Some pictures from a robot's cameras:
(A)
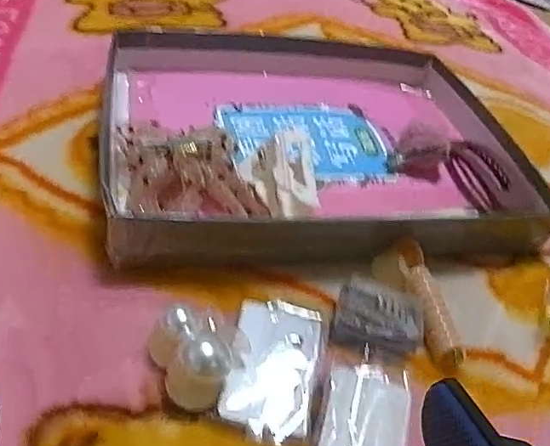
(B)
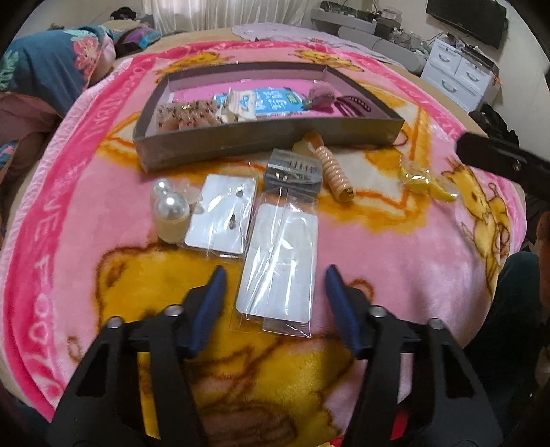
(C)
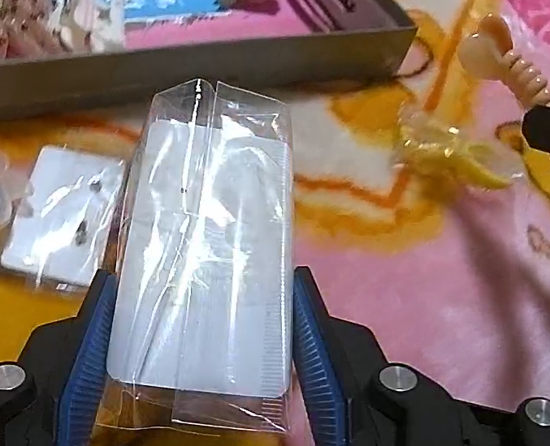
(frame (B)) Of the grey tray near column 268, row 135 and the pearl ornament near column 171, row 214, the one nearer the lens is the pearl ornament.
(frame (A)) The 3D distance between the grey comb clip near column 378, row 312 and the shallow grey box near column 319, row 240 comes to 0.052 m.
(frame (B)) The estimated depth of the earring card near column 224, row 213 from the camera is 0.142 m.
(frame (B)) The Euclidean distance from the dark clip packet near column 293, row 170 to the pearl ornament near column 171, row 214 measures 0.093 m.
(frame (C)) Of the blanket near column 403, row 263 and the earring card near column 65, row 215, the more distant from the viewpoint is the blanket.
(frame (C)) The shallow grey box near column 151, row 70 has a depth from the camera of 0.234 m.
